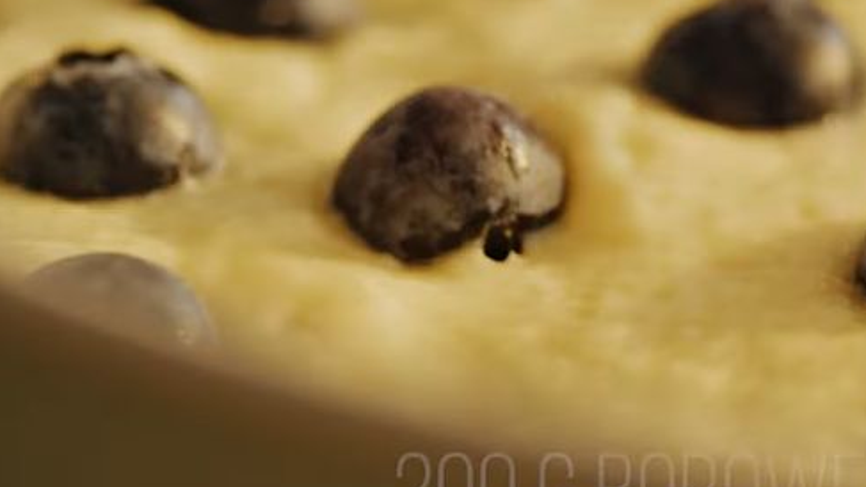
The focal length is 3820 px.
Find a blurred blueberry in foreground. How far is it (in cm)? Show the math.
Position in the image: (128, 297)
Opposite edges: (31, 274), (214, 327)
Span in the image = √((214 − 31)² + (327 − 274)²) = 191 px
True span ≈ 1.0 cm
Distance from the camera = focal length × true span ÷ span in the image = 3820 × 1.0 ÷ 191 = 20.0 cm
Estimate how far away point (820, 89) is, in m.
0.240
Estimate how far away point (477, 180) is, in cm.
22.4
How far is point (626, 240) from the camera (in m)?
0.226
